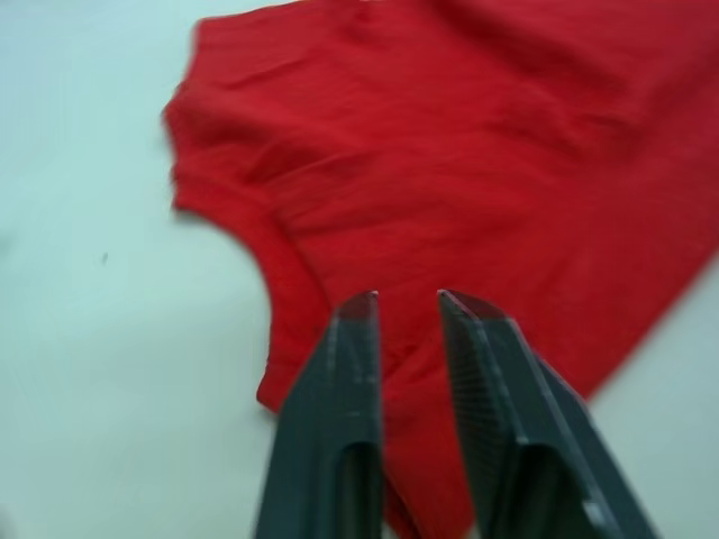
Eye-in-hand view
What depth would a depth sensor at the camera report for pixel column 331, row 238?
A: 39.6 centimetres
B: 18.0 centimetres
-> B: 18.0 centimetres
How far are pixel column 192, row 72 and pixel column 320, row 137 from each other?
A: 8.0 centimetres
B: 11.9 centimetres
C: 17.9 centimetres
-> B: 11.9 centimetres
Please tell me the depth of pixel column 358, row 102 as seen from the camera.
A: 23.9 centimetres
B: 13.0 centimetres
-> A: 23.9 centimetres
